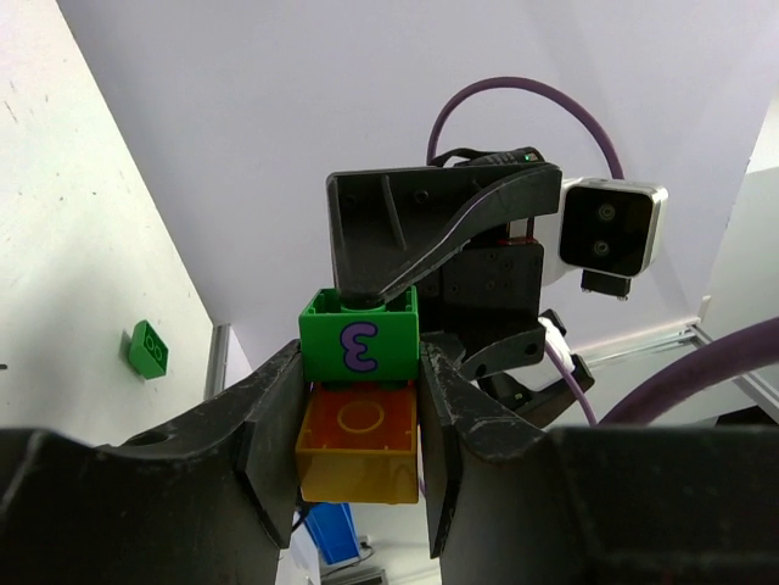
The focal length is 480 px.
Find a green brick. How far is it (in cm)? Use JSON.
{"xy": [347, 346], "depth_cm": 12.8}
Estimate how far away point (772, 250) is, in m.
1.113
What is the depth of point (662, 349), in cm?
104.7
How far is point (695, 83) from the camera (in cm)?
70.1
